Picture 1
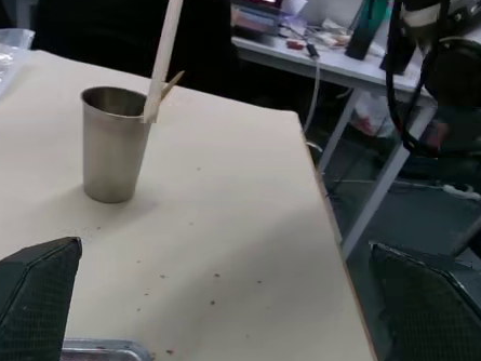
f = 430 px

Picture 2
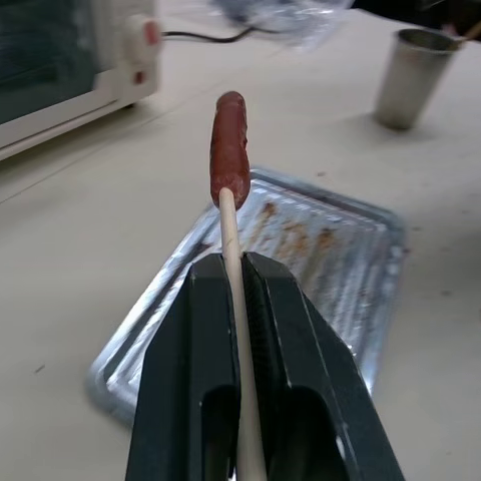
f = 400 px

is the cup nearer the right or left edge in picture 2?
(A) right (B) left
A
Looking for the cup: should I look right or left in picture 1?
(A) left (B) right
A
